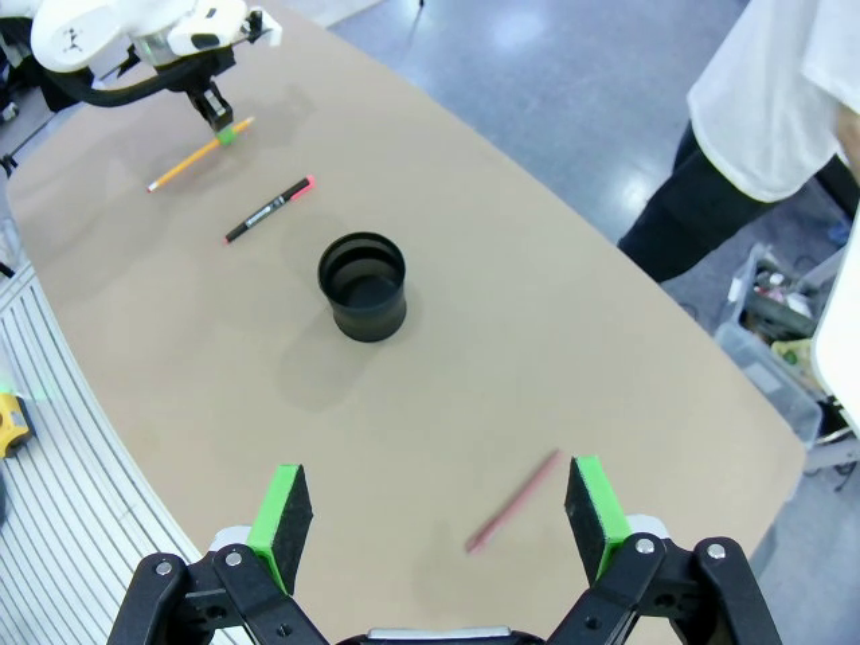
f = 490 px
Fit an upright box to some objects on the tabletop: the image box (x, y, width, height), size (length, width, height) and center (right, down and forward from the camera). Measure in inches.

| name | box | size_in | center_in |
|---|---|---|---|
| black cup | [318, 232, 89, 111] | [3.5, 3.2, 3.7] | [-2.6, -1.2, 19.6] |

